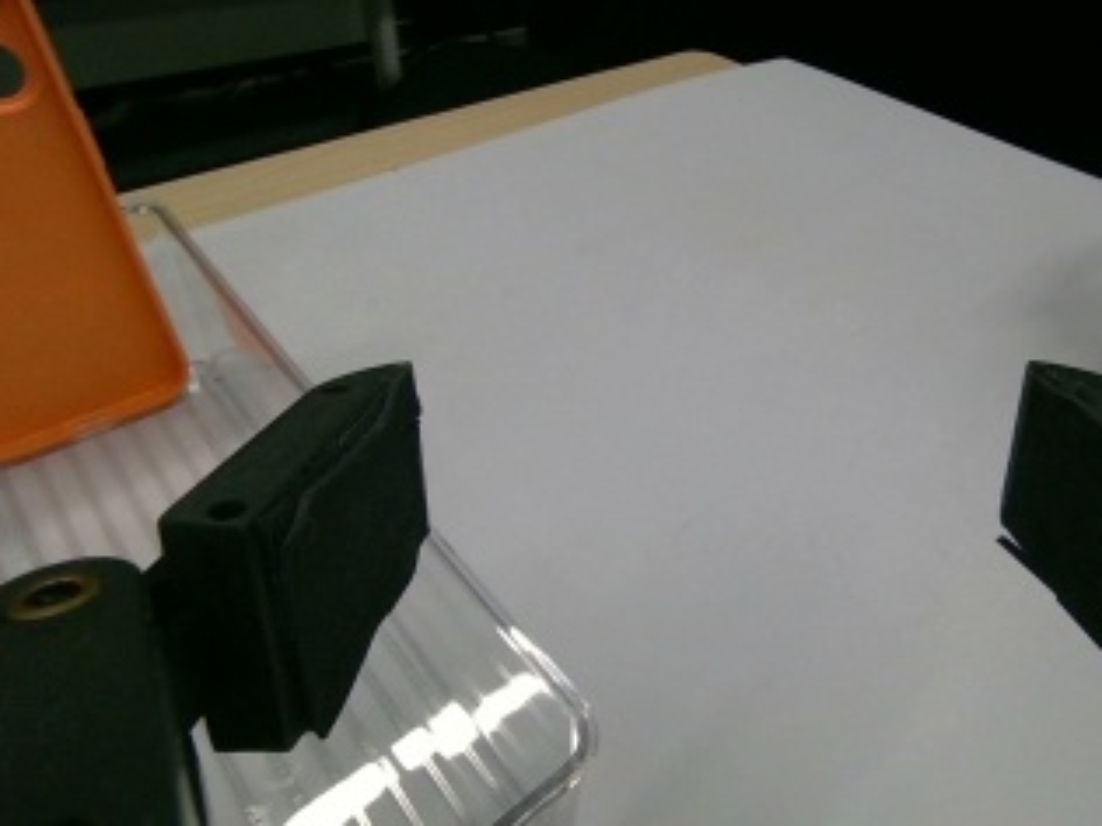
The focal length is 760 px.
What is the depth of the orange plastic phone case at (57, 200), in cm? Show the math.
True size: about 12.9 cm
Edges: (57, 64), (57, 442)
Apparent size = 442 - 64 = 378 px
Depth = focal length * true size / apparent size = 760 * 12.9 / 378 = 25.9 cm
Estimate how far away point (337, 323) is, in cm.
34.2
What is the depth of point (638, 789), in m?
0.21
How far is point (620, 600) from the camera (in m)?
0.25
